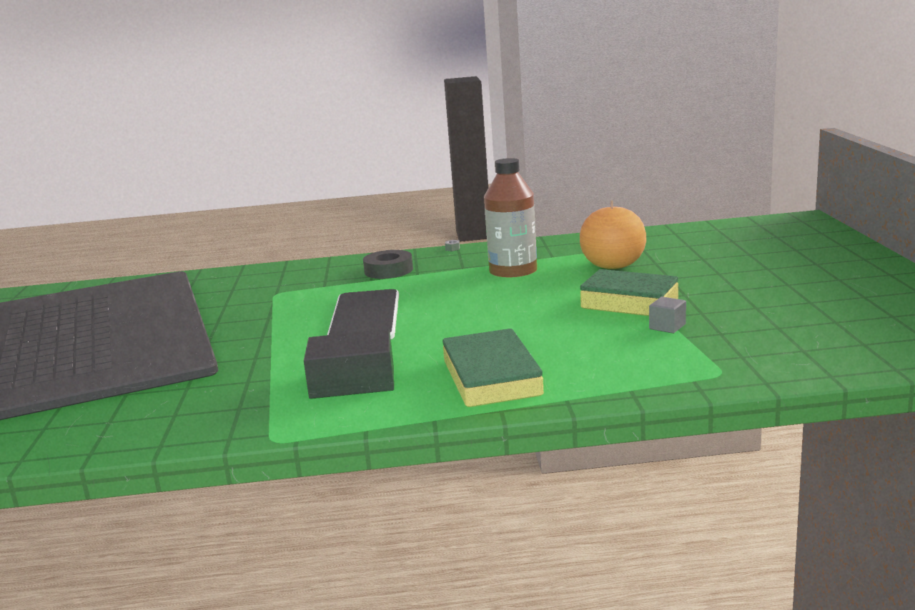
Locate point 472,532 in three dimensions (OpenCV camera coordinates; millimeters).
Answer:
(35, 543, 2226)

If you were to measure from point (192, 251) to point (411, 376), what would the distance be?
160.19 inches

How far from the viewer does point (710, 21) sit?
208.4cm

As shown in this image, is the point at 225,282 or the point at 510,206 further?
the point at 225,282

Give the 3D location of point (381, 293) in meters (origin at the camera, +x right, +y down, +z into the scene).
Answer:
(-0.091, -0.014, 1.117)

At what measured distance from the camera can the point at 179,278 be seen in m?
1.23

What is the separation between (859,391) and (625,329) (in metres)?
0.24

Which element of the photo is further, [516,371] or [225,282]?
[225,282]

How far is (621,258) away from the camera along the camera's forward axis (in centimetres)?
112.6

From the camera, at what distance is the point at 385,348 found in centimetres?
86.9

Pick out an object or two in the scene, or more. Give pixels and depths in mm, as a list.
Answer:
- laptop (100, 343): 1017 mm

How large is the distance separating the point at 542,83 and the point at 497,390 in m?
1.41

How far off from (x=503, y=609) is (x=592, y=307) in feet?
3.68

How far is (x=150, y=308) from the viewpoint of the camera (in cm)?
112.0

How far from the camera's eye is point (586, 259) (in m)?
1.20

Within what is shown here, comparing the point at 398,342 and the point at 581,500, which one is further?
the point at 581,500

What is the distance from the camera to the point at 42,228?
214.95 inches

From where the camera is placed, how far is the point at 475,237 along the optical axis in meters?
4.53
